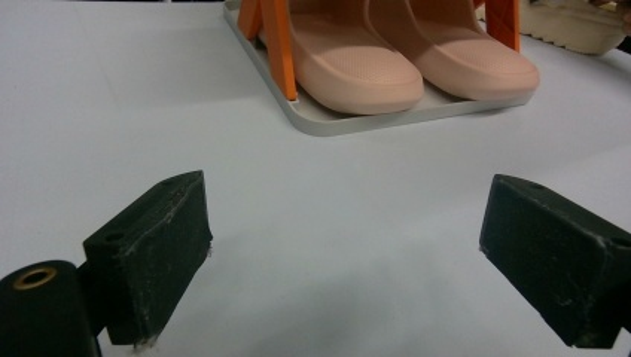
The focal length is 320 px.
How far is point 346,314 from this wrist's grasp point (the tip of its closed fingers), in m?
0.055

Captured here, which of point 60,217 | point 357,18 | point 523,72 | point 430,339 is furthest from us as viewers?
point 357,18

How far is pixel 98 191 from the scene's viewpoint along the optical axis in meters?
0.167

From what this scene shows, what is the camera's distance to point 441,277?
0.508ft

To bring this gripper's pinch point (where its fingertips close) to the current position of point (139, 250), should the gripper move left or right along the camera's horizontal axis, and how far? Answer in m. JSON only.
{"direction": "left", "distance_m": 0.044}

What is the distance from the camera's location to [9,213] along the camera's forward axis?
151 millimetres

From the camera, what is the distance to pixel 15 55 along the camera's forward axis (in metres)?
0.251

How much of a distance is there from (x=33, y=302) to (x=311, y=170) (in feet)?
0.505

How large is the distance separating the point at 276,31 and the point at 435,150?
0.469 feet

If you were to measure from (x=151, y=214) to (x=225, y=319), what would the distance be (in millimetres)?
75

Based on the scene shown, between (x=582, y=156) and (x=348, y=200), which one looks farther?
(x=582, y=156)

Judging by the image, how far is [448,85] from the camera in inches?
10.57

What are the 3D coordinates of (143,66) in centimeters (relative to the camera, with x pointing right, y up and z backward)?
(-14.2, 9.3, -26.5)

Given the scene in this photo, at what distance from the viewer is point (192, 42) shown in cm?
30.7

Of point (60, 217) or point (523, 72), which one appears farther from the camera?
point (523, 72)

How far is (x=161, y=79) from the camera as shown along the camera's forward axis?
0.830 ft

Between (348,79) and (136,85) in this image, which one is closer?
(348,79)

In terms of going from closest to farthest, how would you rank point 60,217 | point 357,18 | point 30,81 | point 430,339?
point 430,339, point 60,217, point 30,81, point 357,18

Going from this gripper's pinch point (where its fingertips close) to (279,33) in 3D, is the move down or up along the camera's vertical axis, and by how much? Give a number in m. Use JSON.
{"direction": "up", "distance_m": 0.111}

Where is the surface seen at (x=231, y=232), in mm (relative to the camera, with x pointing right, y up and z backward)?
(-41, -27, -159)

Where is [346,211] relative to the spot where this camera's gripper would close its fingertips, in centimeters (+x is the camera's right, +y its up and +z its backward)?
(0.7, -1.1, -6.4)

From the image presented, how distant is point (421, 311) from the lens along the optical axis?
0.141m

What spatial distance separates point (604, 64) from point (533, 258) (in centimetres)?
47.7

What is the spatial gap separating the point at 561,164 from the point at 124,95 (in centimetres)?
32.2

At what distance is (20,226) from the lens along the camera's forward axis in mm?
147

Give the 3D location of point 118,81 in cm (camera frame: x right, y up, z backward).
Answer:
(-15.0, 7.5, -24.4)

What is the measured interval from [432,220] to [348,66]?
0.389 feet
